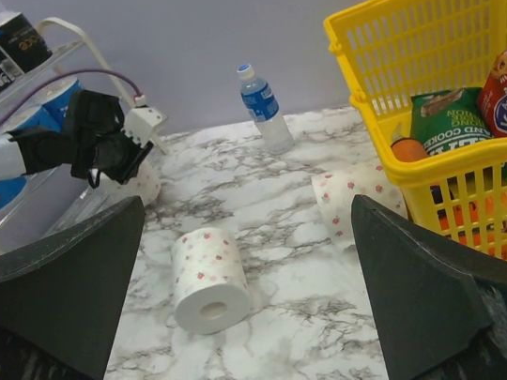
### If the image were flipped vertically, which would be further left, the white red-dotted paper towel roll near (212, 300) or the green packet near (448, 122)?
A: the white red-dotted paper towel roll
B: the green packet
A

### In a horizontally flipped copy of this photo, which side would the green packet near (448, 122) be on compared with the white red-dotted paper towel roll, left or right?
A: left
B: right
A

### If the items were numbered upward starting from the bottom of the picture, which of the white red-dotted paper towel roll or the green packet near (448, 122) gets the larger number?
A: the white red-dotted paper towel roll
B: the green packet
B

